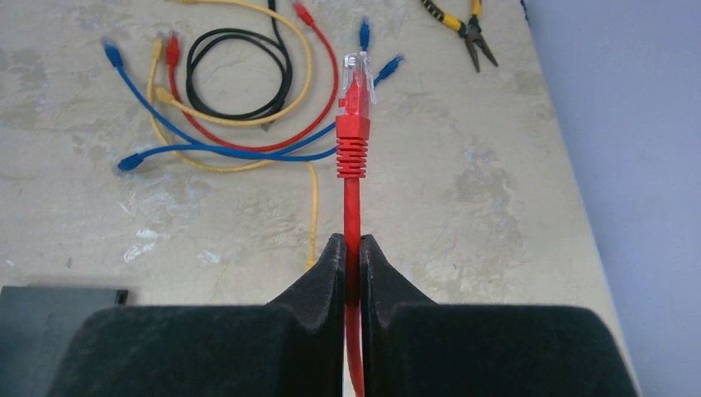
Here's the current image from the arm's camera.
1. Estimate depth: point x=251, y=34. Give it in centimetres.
That's 46 cm.
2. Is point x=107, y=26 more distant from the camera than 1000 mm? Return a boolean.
false
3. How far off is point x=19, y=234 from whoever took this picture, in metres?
Estimated at 0.37 m.
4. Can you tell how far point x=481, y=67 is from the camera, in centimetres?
The camera is 52 cm from point x=481, y=67.
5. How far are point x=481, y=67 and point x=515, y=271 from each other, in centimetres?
Roughly 29 cm.
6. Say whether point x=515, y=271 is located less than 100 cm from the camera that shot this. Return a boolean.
true
